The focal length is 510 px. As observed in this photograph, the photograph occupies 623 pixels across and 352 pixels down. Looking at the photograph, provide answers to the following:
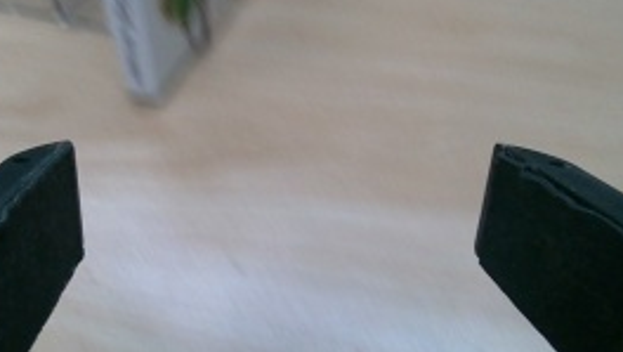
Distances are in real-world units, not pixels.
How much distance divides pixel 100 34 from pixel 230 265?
5.81 inches

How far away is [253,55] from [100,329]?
0.456ft

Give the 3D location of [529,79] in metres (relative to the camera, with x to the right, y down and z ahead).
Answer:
(0.092, -0.042, 0.233)

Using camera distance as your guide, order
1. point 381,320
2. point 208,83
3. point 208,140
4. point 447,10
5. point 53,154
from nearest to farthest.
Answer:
point 53,154
point 381,320
point 208,140
point 208,83
point 447,10

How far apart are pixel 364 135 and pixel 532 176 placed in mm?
119

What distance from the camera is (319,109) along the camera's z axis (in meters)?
0.214

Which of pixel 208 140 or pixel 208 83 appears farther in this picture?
pixel 208 83

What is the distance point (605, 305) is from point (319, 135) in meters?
0.137

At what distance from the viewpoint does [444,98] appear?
222 millimetres

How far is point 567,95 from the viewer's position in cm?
22.8

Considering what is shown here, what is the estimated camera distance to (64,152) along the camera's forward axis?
0.284 feet

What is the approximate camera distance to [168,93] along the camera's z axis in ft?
0.707

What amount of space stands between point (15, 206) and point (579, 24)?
267 mm

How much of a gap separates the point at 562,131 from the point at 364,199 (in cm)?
8.7

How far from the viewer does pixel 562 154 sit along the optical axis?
0.205 m

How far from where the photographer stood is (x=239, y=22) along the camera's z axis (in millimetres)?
251

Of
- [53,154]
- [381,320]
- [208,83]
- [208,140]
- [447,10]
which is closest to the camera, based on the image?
[53,154]

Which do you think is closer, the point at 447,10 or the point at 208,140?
the point at 208,140

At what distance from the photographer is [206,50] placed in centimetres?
23.5

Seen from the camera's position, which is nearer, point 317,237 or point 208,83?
point 317,237

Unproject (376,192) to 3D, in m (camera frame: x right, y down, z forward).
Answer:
(0.022, 0.006, 0.188)

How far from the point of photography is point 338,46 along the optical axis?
242mm

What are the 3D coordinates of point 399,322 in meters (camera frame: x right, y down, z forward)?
(0.025, 0.043, 0.158)
